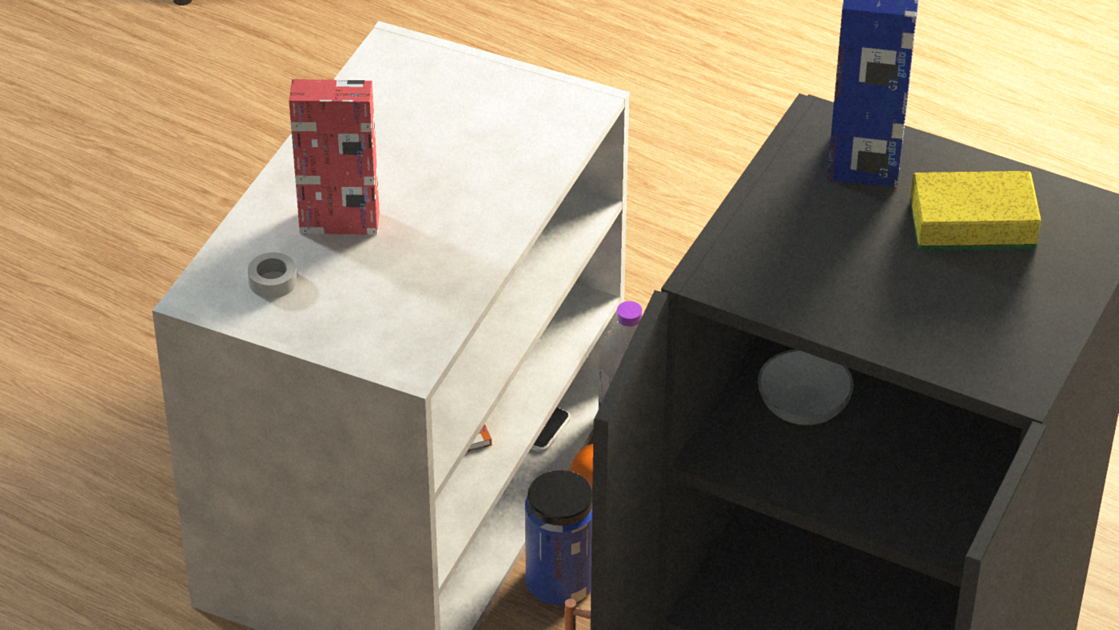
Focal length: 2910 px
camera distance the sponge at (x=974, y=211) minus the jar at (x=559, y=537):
-0.6 metres.
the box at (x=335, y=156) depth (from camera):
3.0 metres.
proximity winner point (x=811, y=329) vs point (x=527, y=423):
Point (x=811, y=329).
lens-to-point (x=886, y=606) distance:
3.0 metres.
